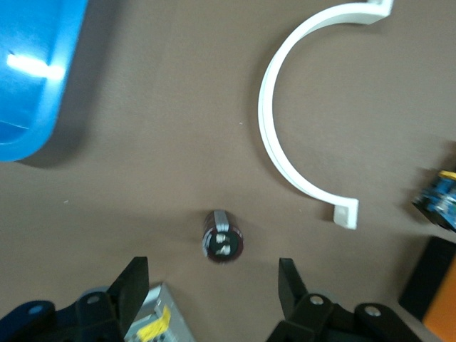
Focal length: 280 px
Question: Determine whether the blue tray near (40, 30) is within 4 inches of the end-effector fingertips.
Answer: Nope.

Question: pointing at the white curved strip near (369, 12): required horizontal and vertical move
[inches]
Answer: Right by 5 inches, up by 7 inches.

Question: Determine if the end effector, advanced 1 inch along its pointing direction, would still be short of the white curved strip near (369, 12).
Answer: Yep.

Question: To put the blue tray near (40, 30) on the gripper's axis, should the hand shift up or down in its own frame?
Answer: Up.

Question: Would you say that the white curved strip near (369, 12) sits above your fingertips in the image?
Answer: Yep.

